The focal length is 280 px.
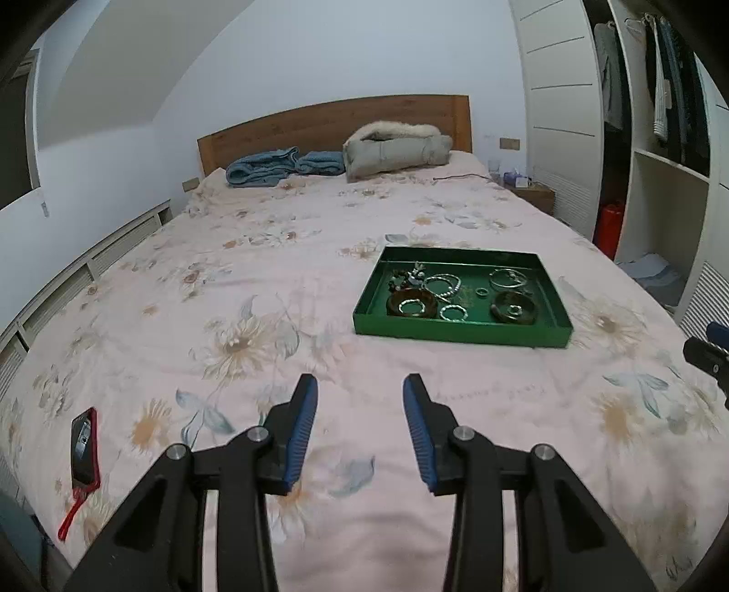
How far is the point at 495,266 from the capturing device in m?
0.484

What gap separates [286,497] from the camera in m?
0.203

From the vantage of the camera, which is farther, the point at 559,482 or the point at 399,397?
the point at 399,397

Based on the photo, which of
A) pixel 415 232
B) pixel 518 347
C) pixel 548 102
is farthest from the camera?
pixel 548 102

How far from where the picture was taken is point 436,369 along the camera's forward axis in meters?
0.312

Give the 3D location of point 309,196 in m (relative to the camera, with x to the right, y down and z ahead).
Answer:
(-0.223, -0.478, 1.140)

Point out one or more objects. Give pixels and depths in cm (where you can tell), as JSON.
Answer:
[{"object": "fur-hooded grey coat", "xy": [397, 147], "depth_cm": 117.8}, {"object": "green tray", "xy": [459, 333], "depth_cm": 33.7}, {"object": "red case", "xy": [84, 449]}, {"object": "open wardrobe", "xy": [660, 160]}]

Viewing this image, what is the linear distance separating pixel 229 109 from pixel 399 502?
2166mm

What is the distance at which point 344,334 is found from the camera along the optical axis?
0.382 m

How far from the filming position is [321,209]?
0.926 meters

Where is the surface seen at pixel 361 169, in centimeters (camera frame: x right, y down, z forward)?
(0.2, -65.3, 121.6)

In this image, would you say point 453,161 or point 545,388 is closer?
point 545,388

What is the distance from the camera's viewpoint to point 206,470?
63 millimetres

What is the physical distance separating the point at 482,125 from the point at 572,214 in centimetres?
83.4

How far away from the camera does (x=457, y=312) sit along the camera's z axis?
393 millimetres

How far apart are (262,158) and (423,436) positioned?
1.633 metres

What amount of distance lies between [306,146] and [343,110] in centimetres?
33.5

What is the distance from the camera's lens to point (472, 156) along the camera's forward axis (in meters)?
1.325
